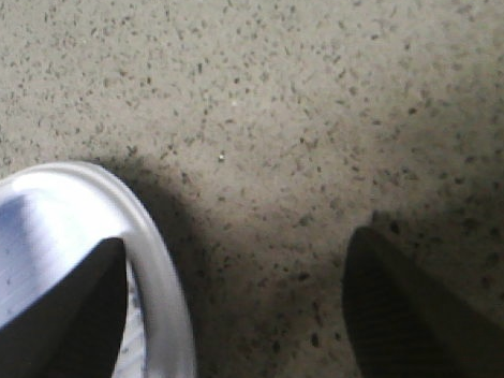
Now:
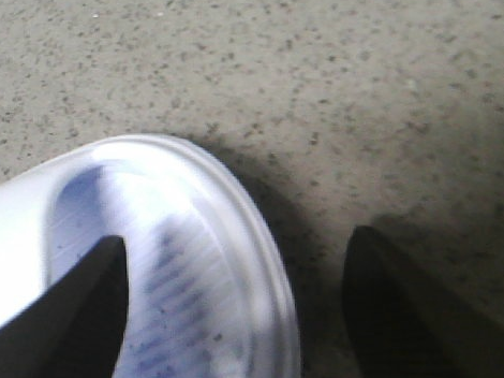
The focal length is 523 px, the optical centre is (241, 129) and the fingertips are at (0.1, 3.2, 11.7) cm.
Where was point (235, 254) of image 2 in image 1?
[139, 273]
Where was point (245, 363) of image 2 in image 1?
[144, 373]
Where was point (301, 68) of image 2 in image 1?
[210, 90]
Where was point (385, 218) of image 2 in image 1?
[281, 228]
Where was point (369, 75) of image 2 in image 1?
[268, 95]
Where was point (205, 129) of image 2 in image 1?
[126, 152]
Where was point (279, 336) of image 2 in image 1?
[174, 346]
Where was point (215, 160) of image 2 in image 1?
[122, 185]
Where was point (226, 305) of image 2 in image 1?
[132, 320]
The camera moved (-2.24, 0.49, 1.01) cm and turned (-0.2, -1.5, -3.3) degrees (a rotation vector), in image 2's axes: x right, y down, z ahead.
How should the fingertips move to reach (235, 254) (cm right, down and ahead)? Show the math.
In image 1: (139, 273)
Lens distortion: small
Without the rotation = (139, 273) rotated by (0.2, 1.5, 3.3) degrees = (145, 265)
Parallax in x = 145 − 235 = -90 px
Pixels from centre = 145 − 241 = -96 px
Depth = (focal length × move right − pixels from centre × move ahead) / parallax = (523 × (-2.24) − (-96) × 1.01) / (-90) = (-1171.52 − (-96.96)) / (-90) = -1074.56 / (-90) = 11.9 cm
Right of the camera = (x − centre x) × depth / focal length = (235 − 241) × 11.9 / 523 = -0.1 cm
Down from the camera = (y − centre y) × depth / focal length = (254 − 129) × 11.9 / 523 = 2.8 cm
Offset = (right, down, depth) − fingertips = (-0.1, 2.8, 11.9) − (0.1, 3.2, 11.7) = (-0.2, -0.4, 0.2) cm
Between the fingers? yes
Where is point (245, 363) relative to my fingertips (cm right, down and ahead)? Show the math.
In image 1: (144, 373)
Lens distortion: small
Without the rotation = (144, 373) rotated by (0.2, 1.5, 3.3) degrees = (145, 364)
Parallax in x = 145 − 245 = -100 px
Pixels from centre = 145 − 241 = -96 px
Depth = (focal length × move right − pixels from centre × move ahead) / parallax = (523 × (-2.24) − (-96) × 1.01) / (-100) = (-1171.52 − (-96.96)) / (-100) = -1074.56 / (-100) = 10.7 cm
Right of the camera = (x − centre x) × depth / focal length = (245 − 241) × 10.7 / 523 = 0.1 cm
Down from the camera = (y − centre y) × depth / focal length = (363 − 129) × 10.7 / 523 = 4.8 cm
Offset = (right, down, depth) − fingertips = (0.1, 4.8, 10.7) − (0.1, 3.2, 11.7) = (0.0, 1.6, -1.0) cm
Between the fingers? maybe
